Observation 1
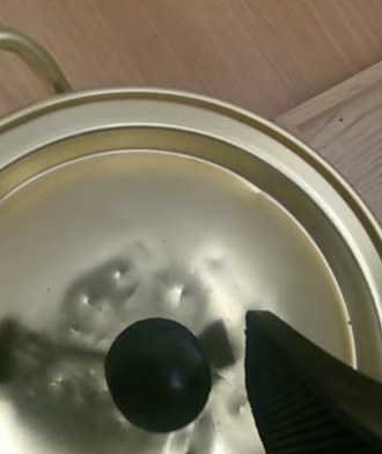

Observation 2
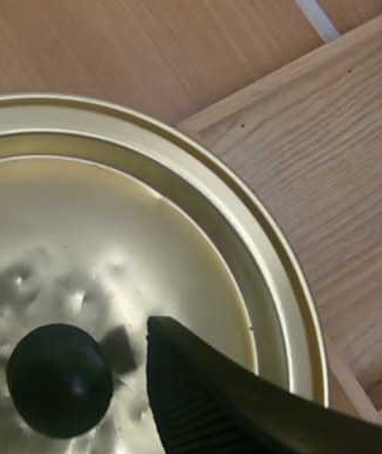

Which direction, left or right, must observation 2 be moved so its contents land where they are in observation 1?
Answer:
Right
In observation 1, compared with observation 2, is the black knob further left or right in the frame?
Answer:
Right
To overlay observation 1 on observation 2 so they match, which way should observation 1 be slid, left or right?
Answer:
Left
